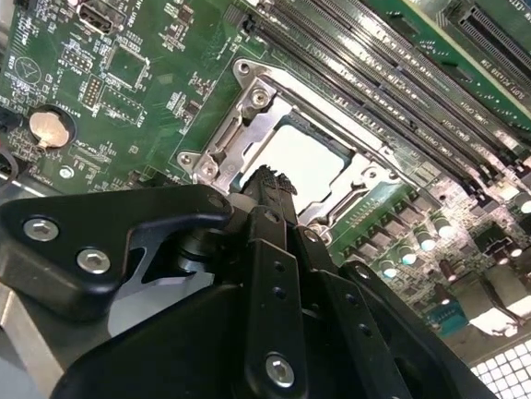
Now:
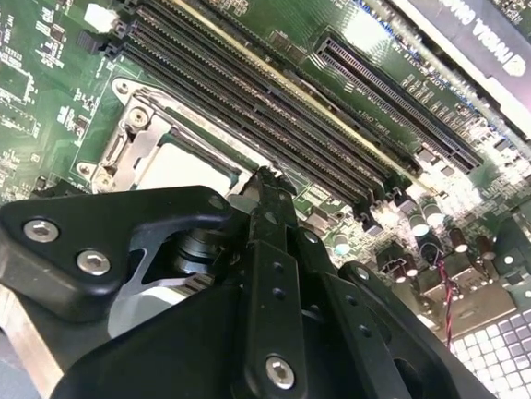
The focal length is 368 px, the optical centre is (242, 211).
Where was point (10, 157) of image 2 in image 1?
[107, 150]
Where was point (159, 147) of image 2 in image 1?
[275, 130]
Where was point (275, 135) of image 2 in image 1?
[393, 113]
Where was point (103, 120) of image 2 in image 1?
[216, 105]
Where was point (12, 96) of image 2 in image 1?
[123, 83]
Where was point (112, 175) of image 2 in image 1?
[218, 163]
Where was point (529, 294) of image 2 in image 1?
out of view
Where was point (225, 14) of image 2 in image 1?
out of view
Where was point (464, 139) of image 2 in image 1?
out of view
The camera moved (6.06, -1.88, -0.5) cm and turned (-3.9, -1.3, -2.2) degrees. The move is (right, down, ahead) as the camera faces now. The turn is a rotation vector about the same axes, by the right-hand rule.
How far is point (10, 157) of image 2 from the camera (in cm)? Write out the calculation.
Same point in image 1: (107, 150)
Lens distortion: small
Without the rotation = (107, 150) rotated by (3.9, 1.3, 2.2) degrees = (117, 119)
Shift in x = 117 − 10 = 107 px
Pixels from centre = 117 − 242 = -125 px
Depth = (focal length × move right − pixels from centre × move ahead) ÷ shift = (368 × 6.06 − (-125) × (-0.5)) ÷ 107 = (2230.08 − 62.5) ÷ 107 = 2167.58 ÷ 107 = 20.3 cm
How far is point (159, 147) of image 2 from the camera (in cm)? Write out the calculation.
Same point in image 1: (275, 130)
Lens distortion: small
Without the rotation = (275, 130) rotated by (3.9, 1.3, 2.2) degrees = (288, 105)
Shift in x = 288 − 159 = 129 px
Pixels from centre = 288 − 242 = 46 px
Depth = (focal length × move right − pixels from centre × move ahead) ÷ shift = (368 × 6.06 − 46 × (-0.5)) ÷ 129 = (2230.08 − (-23)) ÷ 129 = 2253.08 ÷ 129 = 17.5 cm
